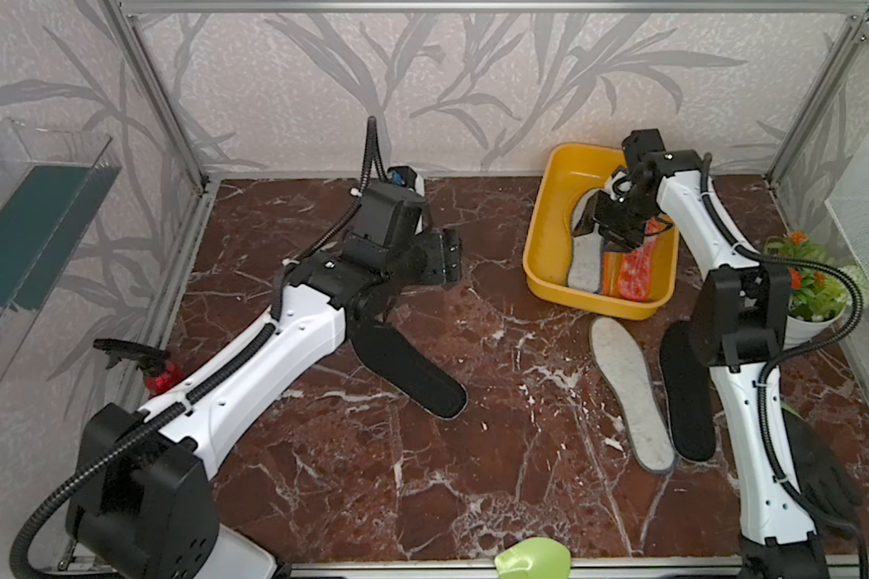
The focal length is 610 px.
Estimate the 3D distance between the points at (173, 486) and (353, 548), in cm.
46.5
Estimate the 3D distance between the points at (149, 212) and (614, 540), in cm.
94.1
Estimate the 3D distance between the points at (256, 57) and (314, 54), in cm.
10.2
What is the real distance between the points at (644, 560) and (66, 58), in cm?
106.0
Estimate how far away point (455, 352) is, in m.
0.983
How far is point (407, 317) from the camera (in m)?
1.021
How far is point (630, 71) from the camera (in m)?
1.089
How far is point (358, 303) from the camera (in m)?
0.582
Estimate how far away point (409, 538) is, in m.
0.806
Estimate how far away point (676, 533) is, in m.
0.810
